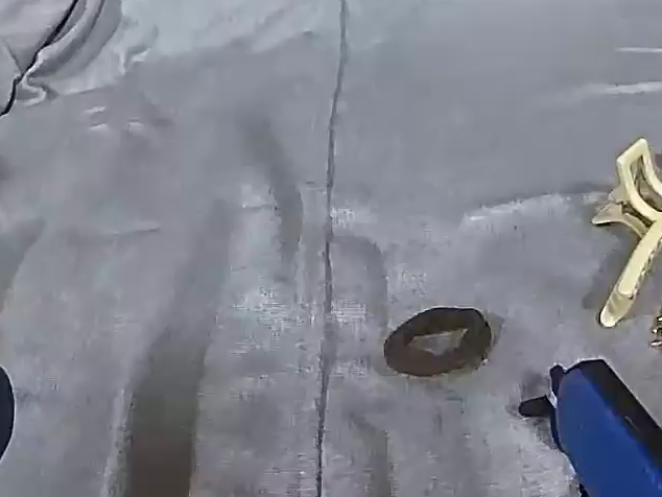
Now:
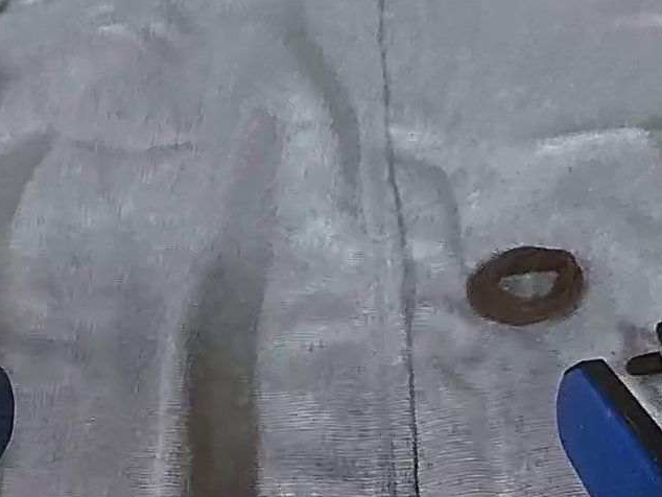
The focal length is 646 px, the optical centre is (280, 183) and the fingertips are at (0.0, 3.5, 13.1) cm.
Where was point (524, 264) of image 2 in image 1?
[437, 323]
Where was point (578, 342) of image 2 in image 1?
[481, 390]
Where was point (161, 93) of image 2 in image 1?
[135, 186]
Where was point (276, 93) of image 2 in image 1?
[232, 182]
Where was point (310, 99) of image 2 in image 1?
[260, 187]
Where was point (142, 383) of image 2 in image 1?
[98, 427]
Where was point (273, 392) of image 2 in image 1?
[206, 432]
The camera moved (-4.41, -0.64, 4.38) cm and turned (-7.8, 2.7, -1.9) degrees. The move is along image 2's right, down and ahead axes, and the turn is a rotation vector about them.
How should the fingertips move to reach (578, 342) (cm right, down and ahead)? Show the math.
In image 1: (481, 390)
Lens distortion: too large to triangulate
Depth by eye ≈ 22.2 cm
Right of the camera ≈ 11.4 cm
Down from the camera ≈ 6.1 cm
Offset = (right, down, depth) − fingertips = (11.4, 6.1, 22.2) − (0.0, 3.5, 13.1) = (11.4, 2.6, 9.1) cm
Would closing now pinch that exact spot? no
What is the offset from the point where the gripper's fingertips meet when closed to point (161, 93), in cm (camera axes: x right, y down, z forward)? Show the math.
In image 1: (135, 186)
Lens distortion: small
With the camera's turn undone = (135, 186) rotated by (7.8, -2.7, 1.9) degrees = (103, 92)
Disparity in x = 103 − 161 = -58 px
Pixels from centre = 103 − 280 = -177 px
Depth = (focal length × move right − pixels from centre × move ahead) / disparity = (646 × (-4.41) − (-177) × 4.38) / (-58) = (-2848.86 − (-775.26)) / (-58) = -2073.6 / (-58) = 35.8 cm
Right of the camera = (x − centre x) × depth / focal length = (161 − 280) × 35.8 / 646 = -6.6 cm
Down from the camera = (y − centre y) × depth / focal length = (93 − 183) × 35.8 / 646 = -5.0 cm
Offset = (right, down, depth) − fingertips = (-6.6, -5.0, 35.8) − (0.0, 3.5, 13.1) = (-6.6, -8.5, 22.7) cm
Would closing now pinch that exact spot? no
